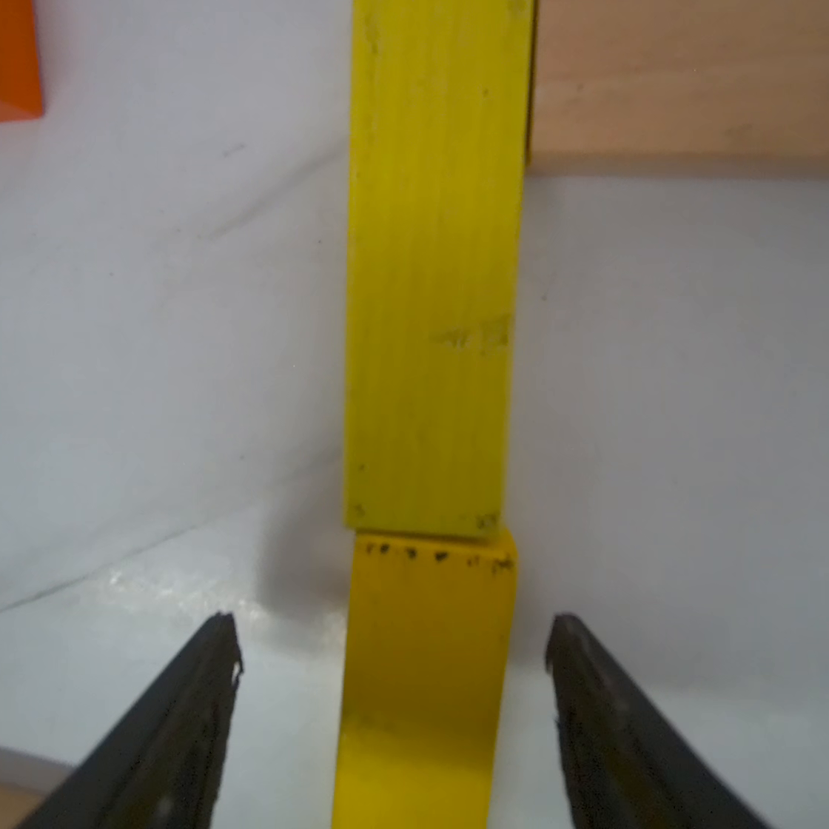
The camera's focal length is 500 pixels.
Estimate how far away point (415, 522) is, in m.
0.087
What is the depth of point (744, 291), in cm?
9.2
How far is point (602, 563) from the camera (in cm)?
9.9
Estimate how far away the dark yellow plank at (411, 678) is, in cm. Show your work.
True size ≈ 2.9 cm
Edges: (344, 673), (503, 685)
Size in the image = √((503 − 344)² + (685 − 673)²) = 159 px
Depth = focal length × true size ÷ size in the image = 500 × 2.9 ÷ 159 = 9.1 cm
